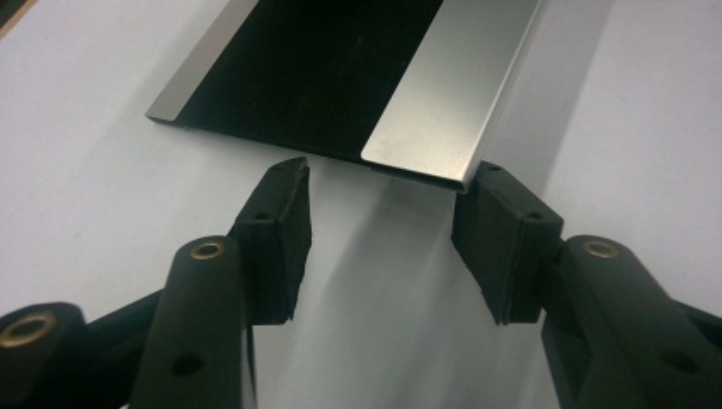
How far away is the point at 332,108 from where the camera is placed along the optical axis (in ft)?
0.454

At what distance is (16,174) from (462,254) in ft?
0.759

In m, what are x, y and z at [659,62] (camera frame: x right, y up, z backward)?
(0.091, 0.043, -0.112)

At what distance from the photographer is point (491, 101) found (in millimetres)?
90

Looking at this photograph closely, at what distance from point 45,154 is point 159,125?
7.5 cm

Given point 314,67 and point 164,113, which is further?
point 164,113

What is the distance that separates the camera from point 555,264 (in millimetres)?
71

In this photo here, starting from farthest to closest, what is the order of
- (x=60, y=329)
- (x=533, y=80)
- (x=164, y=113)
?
(x=164, y=113)
(x=533, y=80)
(x=60, y=329)

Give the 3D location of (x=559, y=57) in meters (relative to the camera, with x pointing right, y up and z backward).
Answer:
(0.066, 0.050, -0.123)

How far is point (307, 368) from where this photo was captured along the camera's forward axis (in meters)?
0.105

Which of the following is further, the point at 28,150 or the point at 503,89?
the point at 28,150

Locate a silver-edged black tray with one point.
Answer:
(443, 103)

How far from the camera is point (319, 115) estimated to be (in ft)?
0.457

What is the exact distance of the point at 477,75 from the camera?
3.72 inches

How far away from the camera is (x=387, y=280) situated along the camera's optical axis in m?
0.109

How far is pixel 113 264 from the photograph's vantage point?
145 millimetres

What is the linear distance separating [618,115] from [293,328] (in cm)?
11.6

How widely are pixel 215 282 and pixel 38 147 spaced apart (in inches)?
8.17
